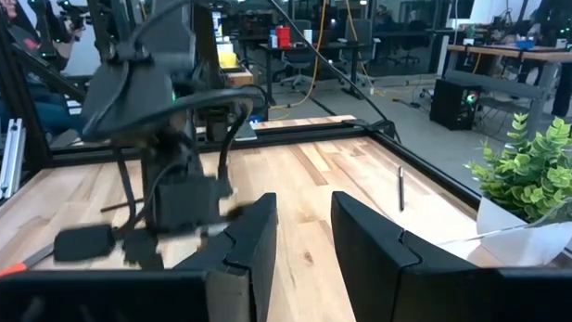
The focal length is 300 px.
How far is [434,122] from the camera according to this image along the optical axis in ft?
11.401

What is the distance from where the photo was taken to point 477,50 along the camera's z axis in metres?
3.074

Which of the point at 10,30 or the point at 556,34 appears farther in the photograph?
the point at 556,34

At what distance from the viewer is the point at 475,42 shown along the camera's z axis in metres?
3.279

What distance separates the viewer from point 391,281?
62 millimetres

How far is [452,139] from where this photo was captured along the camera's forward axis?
9.800 feet

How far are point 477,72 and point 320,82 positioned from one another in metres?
2.220

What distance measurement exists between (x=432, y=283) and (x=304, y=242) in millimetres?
361

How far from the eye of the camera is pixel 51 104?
1.871 metres

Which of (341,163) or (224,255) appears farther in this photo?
(341,163)

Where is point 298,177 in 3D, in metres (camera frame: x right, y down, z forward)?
(0.024, 0.031, 0.566)

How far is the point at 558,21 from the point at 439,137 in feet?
4.861

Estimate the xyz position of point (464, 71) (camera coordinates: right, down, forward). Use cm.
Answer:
(202.0, -100.6, 339.8)

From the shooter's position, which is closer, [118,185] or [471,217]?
[471,217]

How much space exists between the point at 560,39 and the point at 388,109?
1746 mm

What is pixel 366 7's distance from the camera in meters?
4.635

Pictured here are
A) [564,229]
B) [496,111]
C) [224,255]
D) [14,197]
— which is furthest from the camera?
[496,111]

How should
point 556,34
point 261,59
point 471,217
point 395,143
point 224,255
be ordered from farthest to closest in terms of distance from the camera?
1. point 261,59
2. point 556,34
3. point 395,143
4. point 471,217
5. point 224,255

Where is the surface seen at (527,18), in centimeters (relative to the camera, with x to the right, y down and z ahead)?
(250.4, -147.7, 311.1)

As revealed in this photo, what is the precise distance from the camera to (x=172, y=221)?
23.6cm

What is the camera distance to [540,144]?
1.004 feet

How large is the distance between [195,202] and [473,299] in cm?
22.0

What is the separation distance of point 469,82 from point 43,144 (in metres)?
3.621
